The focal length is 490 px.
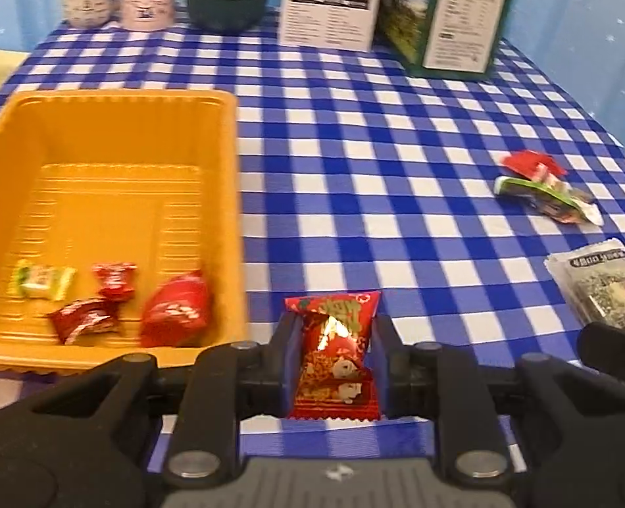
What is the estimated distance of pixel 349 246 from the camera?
387mm

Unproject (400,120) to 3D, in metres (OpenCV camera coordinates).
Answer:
(0.098, -0.148, 0.528)

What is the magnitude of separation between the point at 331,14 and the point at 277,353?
61.9 centimetres

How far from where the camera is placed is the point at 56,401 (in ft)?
0.261

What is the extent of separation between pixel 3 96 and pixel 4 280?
0.293 metres

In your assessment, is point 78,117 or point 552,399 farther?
point 78,117

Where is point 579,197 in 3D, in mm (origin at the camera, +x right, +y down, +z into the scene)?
(274, -54, 450)

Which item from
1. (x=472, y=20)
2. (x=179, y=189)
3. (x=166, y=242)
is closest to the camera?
(x=166, y=242)

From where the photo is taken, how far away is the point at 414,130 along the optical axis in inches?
20.36

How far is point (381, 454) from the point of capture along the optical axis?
0.887 feet

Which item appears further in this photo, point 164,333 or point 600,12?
point 600,12

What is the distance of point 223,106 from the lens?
0.398 m

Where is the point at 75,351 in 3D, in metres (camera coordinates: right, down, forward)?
(-0.118, 0.051, 0.223)

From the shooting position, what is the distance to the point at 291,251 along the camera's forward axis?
0.378m

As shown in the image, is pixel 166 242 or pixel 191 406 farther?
pixel 166 242

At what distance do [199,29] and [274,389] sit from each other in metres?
0.678

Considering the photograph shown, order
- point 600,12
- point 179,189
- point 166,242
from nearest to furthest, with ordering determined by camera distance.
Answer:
point 166,242 < point 179,189 < point 600,12

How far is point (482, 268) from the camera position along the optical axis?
387 millimetres

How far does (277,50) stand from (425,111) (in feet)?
0.751

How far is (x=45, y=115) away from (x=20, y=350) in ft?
0.824

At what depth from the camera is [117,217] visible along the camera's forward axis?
0.377 metres

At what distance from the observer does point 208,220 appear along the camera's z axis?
35.3cm

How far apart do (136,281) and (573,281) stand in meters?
0.279
